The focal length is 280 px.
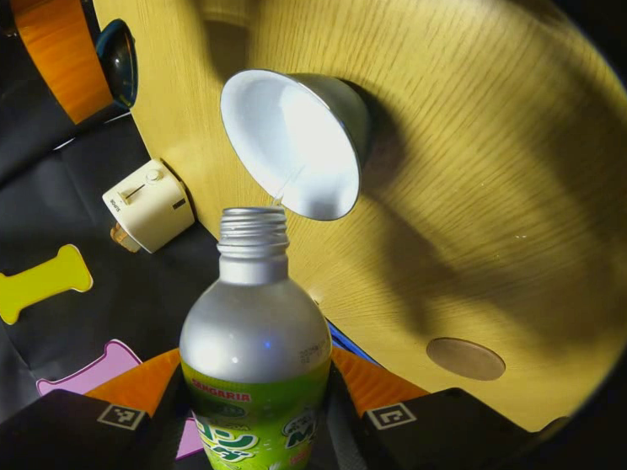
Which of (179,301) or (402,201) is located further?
(179,301)

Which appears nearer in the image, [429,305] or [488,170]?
[488,170]

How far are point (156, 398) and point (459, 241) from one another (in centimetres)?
19.4

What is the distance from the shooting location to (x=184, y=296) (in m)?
0.52

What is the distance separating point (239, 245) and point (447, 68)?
131 mm

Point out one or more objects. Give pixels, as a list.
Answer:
- white teacup [299,141]

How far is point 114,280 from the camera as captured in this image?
0.47 m

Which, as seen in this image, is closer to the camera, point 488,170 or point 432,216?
point 488,170

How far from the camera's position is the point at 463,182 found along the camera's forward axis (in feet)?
0.45

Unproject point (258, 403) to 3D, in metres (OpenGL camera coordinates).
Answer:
(-0.016, -0.066, -0.076)

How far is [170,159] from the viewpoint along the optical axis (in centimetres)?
46.7

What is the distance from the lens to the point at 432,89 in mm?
109

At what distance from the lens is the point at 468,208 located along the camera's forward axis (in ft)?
0.48

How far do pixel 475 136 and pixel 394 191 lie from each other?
7.8 centimetres

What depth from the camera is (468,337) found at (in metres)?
0.23

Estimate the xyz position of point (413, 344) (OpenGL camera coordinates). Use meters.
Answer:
(0.141, -0.164, -0.322)

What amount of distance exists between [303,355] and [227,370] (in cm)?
2.6

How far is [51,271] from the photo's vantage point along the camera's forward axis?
0.41 metres
